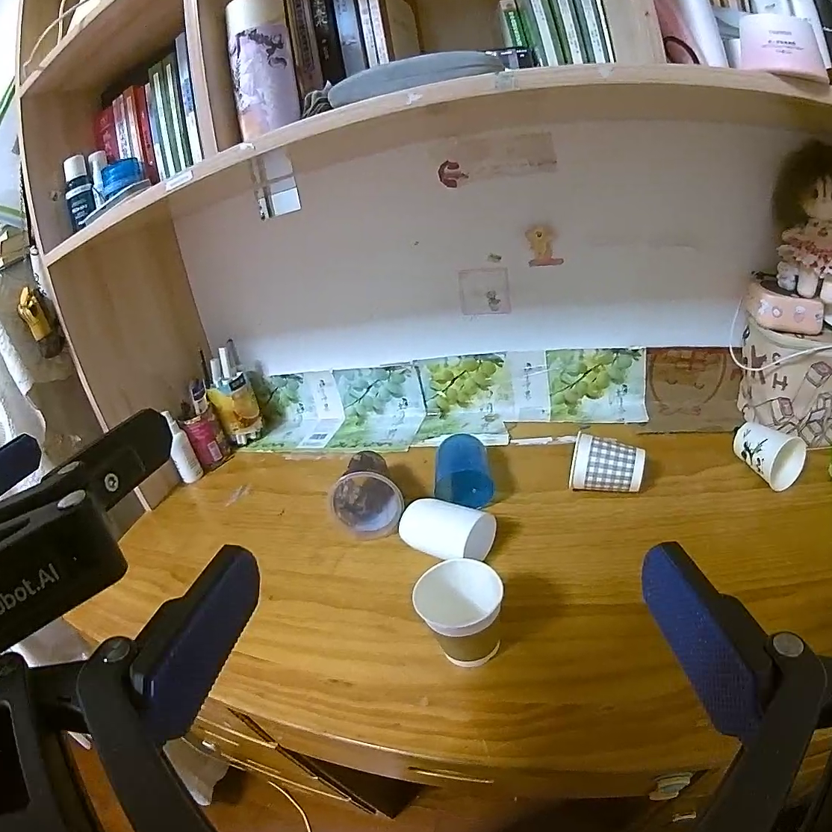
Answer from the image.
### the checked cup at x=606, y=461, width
62 millimeters

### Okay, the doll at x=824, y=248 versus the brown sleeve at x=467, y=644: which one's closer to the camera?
the brown sleeve

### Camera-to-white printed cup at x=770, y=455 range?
450 millimeters

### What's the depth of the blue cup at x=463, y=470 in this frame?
533 millimeters

